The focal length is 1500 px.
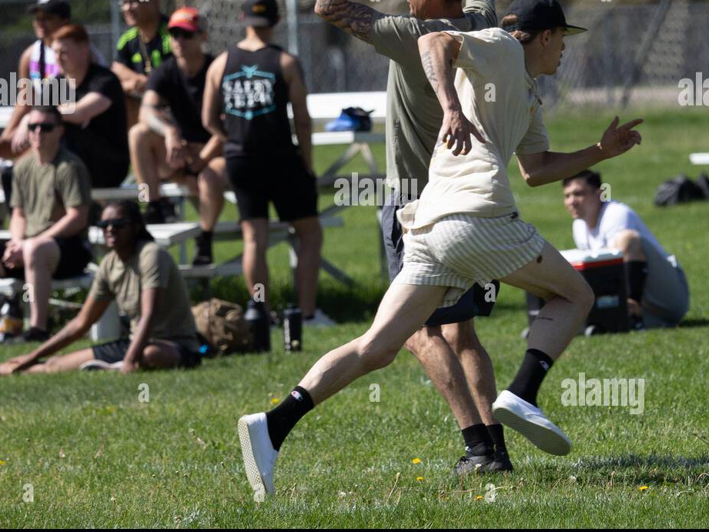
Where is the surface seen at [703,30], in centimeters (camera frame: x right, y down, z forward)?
(843, -568, 3588)

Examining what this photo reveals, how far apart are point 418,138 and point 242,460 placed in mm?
1704

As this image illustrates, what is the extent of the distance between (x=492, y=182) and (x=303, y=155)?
5.89 meters

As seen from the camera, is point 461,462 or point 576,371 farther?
point 576,371

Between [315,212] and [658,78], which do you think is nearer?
[315,212]

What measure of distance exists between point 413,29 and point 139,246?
15.0ft

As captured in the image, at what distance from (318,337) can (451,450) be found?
435cm

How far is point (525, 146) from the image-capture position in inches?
241

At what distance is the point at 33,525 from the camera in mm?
5617

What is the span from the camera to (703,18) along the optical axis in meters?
35.7

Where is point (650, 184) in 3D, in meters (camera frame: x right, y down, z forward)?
(4.04, -1.12, 20.41)

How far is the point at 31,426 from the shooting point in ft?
25.9

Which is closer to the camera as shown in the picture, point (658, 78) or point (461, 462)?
point (461, 462)

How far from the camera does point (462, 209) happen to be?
5480 mm

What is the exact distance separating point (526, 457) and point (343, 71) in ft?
92.1

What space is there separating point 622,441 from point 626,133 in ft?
4.92

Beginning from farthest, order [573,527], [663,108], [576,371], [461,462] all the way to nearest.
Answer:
[663,108] > [576,371] > [461,462] > [573,527]

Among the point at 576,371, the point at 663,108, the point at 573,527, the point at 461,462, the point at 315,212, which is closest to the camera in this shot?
the point at 573,527

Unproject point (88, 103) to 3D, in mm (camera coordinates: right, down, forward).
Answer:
(-2122, -1298, 11972)

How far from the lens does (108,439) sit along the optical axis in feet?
24.3

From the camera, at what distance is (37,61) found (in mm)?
12766

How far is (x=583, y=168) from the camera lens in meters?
5.98

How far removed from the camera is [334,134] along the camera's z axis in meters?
12.4
